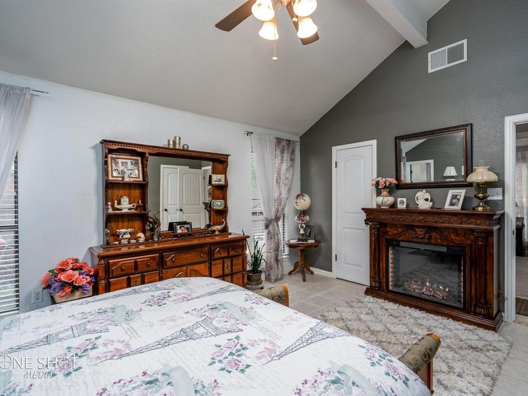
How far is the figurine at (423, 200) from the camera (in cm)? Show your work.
Endpoints: (423, 189), (423, 209)
Real size ≈ 23.1 cm
Size in pixels = 209 - 189 = 20 px
Focal length ≈ 260 px
Distance from the camera = focal length * real size / size in pixels = 260 * 23.1 / 20 = 300.3 cm
